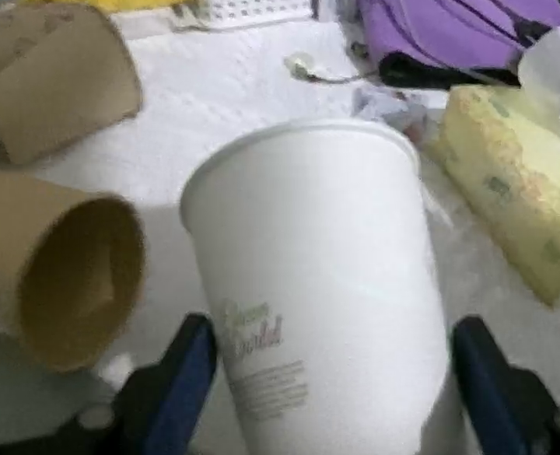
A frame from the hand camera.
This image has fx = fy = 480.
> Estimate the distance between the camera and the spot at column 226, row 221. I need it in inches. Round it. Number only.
4
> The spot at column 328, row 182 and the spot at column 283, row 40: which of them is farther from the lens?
spot at column 283, row 40
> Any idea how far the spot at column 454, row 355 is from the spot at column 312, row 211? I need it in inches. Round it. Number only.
2
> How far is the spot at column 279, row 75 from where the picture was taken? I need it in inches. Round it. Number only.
13
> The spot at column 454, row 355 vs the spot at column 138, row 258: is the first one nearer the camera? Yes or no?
yes
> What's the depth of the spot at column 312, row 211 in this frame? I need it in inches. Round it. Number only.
4
